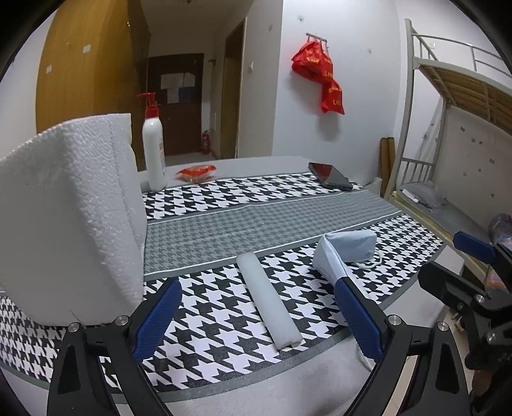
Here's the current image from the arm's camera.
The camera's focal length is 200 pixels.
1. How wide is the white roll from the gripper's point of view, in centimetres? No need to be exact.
2 cm
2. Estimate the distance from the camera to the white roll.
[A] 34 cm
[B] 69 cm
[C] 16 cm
C
